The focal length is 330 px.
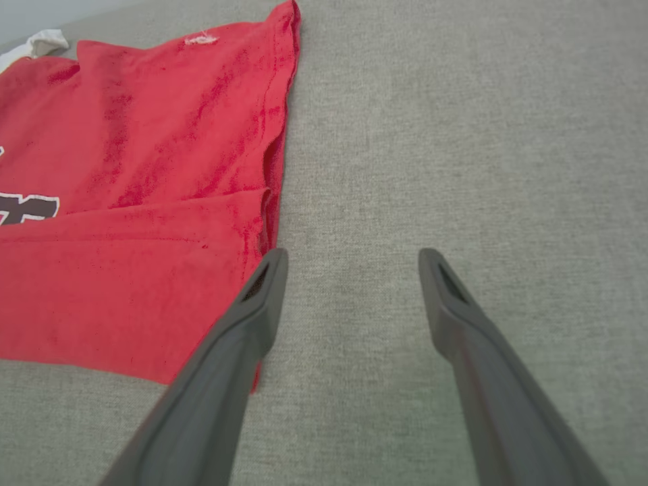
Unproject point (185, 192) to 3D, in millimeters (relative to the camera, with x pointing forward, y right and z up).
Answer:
(193, -78, 29)

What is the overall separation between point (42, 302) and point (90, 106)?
0.486 feet

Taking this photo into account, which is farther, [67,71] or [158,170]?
[67,71]

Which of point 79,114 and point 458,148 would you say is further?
point 79,114

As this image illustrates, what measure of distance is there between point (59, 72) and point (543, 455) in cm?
38.6

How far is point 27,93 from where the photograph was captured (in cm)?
27.9

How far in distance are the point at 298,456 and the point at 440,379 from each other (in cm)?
6.7

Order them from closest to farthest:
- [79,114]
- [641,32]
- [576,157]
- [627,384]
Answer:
1. [627,384]
2. [576,157]
3. [641,32]
4. [79,114]

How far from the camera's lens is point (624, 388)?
0.385ft

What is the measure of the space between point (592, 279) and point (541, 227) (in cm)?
3.0

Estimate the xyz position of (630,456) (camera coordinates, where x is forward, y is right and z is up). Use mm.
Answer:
(110, 114, -80)

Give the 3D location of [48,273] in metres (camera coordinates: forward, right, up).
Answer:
(0.197, -0.158, -0.018)

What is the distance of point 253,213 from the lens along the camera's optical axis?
17.0 cm

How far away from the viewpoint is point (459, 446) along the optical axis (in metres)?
0.125

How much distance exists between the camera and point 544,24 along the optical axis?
195 millimetres

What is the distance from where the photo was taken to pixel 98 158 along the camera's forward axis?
0.220 m

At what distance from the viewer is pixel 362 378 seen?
0.141 meters

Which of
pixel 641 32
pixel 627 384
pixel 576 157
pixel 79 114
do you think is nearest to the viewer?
pixel 627 384

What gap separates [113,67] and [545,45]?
0.300 m

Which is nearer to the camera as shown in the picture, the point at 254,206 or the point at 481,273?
the point at 481,273

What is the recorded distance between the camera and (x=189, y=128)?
213mm

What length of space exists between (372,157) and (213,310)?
0.112 m

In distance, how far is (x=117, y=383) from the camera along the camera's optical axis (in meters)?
0.167
